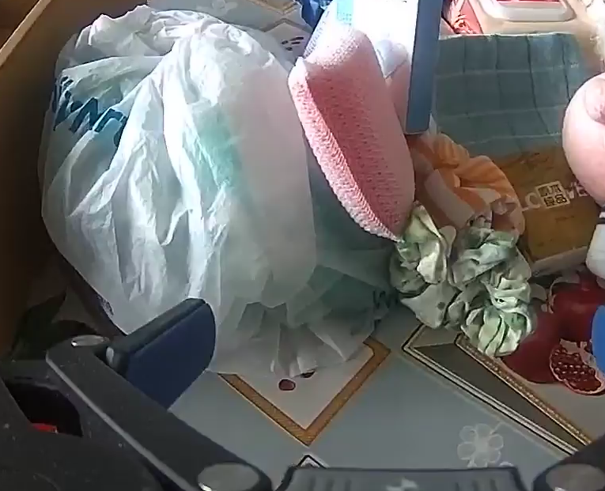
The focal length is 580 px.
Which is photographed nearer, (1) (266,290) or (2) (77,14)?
(1) (266,290)

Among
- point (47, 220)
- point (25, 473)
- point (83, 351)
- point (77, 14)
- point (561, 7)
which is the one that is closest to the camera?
point (25, 473)

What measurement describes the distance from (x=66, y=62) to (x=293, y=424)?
9.24 inches

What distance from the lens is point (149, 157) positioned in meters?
0.263

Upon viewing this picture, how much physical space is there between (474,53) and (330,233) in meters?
0.201

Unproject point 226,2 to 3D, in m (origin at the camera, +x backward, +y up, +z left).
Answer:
(-0.539, 0.231, 0.079)

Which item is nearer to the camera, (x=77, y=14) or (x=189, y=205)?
(x=189, y=205)

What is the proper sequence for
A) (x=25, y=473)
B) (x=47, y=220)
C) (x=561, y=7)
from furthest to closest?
(x=561, y=7), (x=47, y=220), (x=25, y=473)

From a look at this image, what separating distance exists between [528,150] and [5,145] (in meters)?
0.306

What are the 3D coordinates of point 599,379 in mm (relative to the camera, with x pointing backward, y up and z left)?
(-278, -75, -151)

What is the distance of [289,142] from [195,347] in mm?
172

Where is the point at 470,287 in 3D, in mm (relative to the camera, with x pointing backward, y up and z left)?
(-285, -22, -82)

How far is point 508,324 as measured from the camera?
10.48 inches

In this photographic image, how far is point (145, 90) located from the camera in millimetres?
289

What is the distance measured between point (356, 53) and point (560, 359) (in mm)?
187

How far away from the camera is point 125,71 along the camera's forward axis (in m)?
0.300

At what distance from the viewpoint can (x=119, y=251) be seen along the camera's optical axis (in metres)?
0.258

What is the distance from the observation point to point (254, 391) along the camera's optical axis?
0.291 m

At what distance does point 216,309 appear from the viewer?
25.4 centimetres

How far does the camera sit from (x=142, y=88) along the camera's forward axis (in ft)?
0.954

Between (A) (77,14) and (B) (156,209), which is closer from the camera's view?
(B) (156,209)

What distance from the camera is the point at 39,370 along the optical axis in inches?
3.41

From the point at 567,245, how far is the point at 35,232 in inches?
12.20
